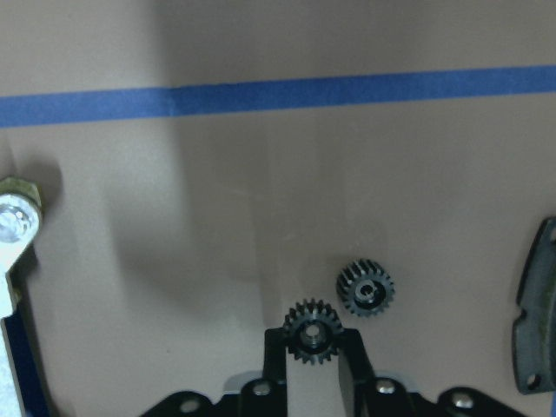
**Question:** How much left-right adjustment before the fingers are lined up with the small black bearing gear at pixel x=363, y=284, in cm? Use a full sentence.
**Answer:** The lateral offset of the small black bearing gear at pixel x=363, y=284 from the gripper fingertips is 2.0 centimetres right.

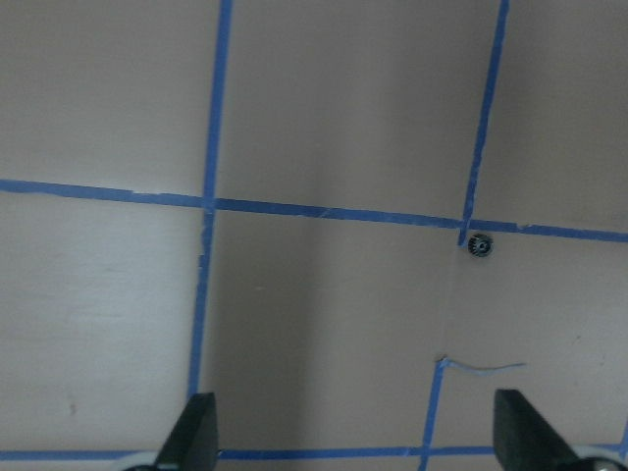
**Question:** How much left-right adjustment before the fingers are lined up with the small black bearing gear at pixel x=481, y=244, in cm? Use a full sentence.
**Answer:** The lateral offset of the small black bearing gear at pixel x=481, y=244 from the gripper fingertips is 14.5 centimetres right.

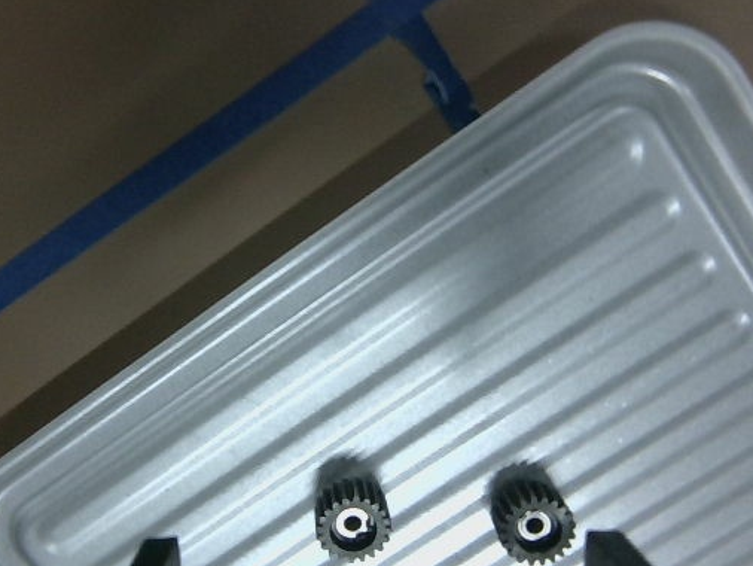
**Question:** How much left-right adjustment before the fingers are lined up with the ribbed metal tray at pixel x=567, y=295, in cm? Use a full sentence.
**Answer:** The lateral offset of the ribbed metal tray at pixel x=567, y=295 from the gripper fingertips is 5.5 centimetres right.

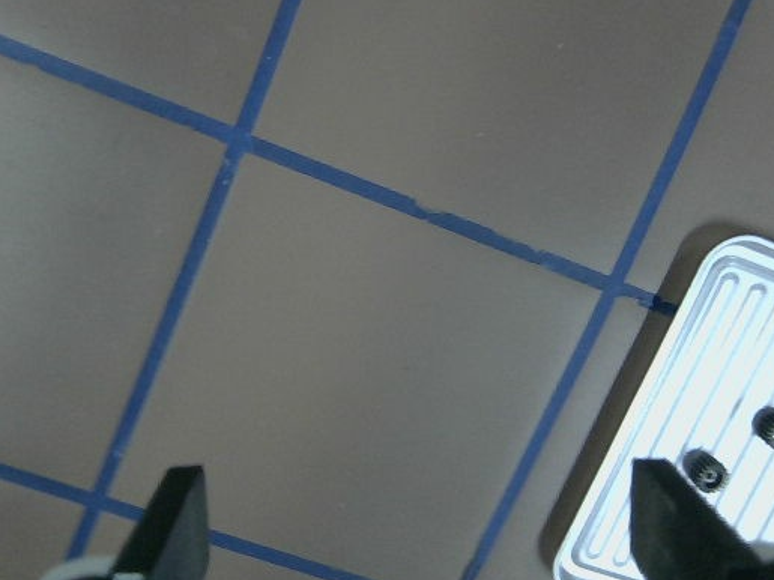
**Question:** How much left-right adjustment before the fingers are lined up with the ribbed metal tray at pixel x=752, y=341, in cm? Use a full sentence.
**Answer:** The lateral offset of the ribbed metal tray at pixel x=752, y=341 from the gripper fingertips is 22.0 centimetres right.

